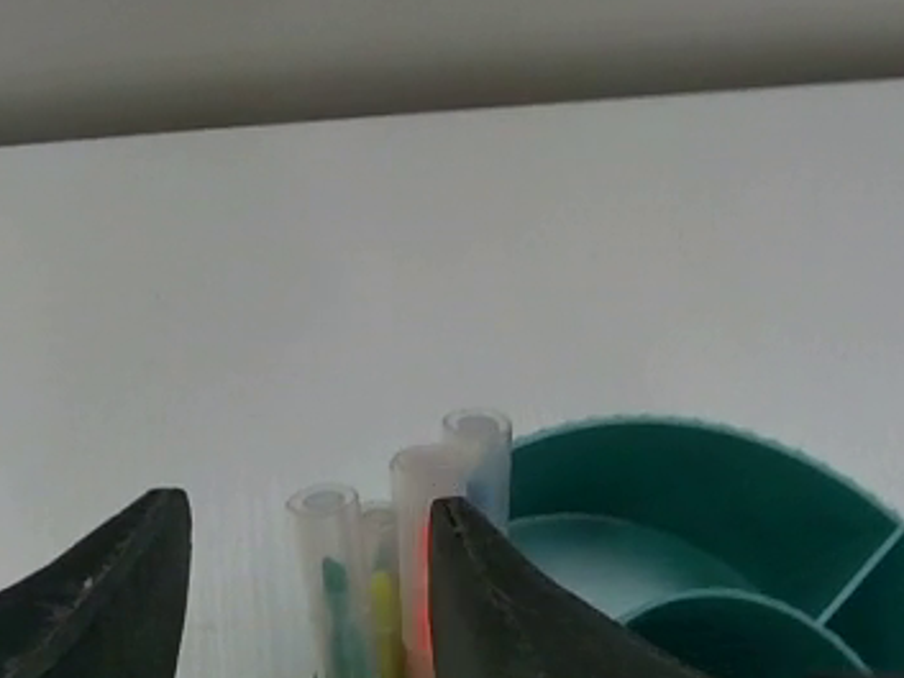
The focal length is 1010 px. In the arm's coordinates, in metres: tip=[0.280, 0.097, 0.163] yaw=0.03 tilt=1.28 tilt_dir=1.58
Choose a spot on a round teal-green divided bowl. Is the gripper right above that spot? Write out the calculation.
Round teal-green divided bowl: at (738, 441)
Spot straight below the gripper: (281, 661)
Error right in the picture ≈ 0.097 m
Error up in the picture ≈ 0.036 m
Picture right, in the arm's axes = (cos(yaw), sin(yaw)) = (cos(0.03), sin(0.03)) = (1.000, 0.030)
Picture up, in the arm's axes = (-sin(yaw), cos(yaw)) = (-0.030, 1.000)
Move = error right × picture right + error up × picture up = 0.097 × (1.000, 0.030) + 0.036 × (-0.030, 1.000) = (0.096, 0.039) m
Goal = tip + move = (0.280, 0.097) + (0.096, 0.039) = (0.376, 0.136) m
Distance to move = √(0.096² + 0.039²) = 0.104 m
Lined up (within 0.02 m)? 0.104 ≥ 0.02, so no
